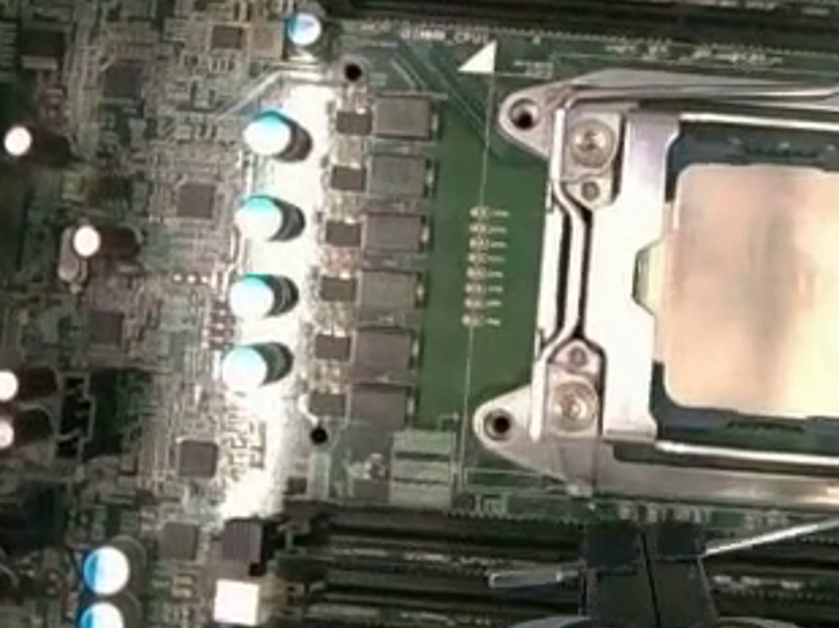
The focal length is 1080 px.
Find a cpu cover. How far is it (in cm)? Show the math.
Location: (595, 278)
Edge pixels: (758, 507), (777, 89)
Span in the image = sqrt((777 - 758)^2 + (507 - 89)^2) = 418 px
Actual span: about 7.5 cm
Depth = focal length * actual span / span in the image = 1080 * 7.5 / 418 = 19.4 cm
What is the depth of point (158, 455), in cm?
19.2
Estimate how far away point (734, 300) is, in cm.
18.8
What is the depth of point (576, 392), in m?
0.19
